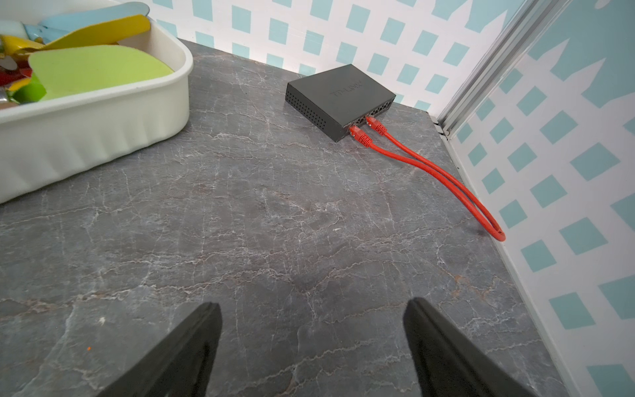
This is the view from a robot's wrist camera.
Which way and how far, horizontally and vertically, to line the fingers up with the green shovel blade @ x=99, y=69 (m)?
0.176 m to the left and 0.091 m up
What's the forward offset of the green shovel blade @ x=99, y=69 from the fingertips along the tool axis (m)?
0.139 m
